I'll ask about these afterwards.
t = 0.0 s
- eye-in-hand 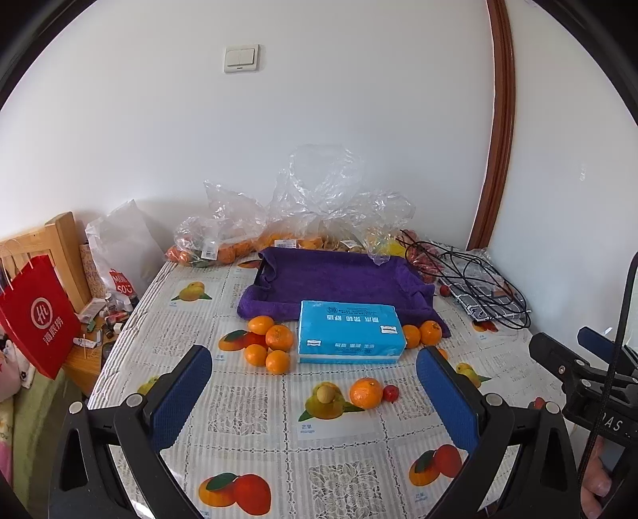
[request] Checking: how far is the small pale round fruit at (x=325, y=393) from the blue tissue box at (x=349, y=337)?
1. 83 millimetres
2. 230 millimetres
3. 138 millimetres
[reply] 1
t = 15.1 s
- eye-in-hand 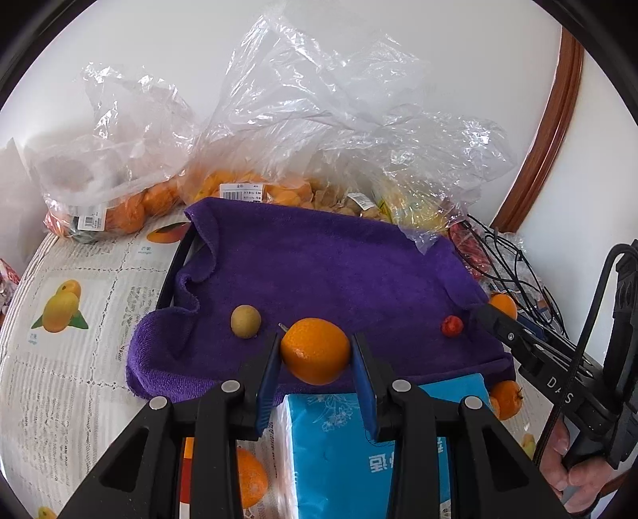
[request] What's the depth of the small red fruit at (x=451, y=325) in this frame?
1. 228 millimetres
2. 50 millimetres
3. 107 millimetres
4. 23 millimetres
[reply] 1
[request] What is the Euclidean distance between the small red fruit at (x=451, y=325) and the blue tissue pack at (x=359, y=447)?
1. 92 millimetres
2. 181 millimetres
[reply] 2
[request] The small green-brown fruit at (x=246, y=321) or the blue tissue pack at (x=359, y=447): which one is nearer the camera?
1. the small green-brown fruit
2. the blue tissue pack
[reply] 2
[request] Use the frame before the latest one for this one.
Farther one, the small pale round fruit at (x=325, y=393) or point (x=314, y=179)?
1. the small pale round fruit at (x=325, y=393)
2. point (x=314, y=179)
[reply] 2
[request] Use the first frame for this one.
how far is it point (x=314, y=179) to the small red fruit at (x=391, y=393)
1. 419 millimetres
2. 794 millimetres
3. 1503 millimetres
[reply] 1
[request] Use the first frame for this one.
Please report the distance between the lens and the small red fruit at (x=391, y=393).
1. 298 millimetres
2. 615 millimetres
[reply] 1
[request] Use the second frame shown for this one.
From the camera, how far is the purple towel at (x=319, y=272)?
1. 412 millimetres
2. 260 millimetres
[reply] 2
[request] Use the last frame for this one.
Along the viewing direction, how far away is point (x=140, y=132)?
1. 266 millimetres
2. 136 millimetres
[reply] 2
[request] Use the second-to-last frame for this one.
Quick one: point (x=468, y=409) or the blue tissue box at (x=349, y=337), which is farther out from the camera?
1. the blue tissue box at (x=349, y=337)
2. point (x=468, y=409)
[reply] 1
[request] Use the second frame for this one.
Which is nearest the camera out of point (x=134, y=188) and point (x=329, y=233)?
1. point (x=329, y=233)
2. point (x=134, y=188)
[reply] 2
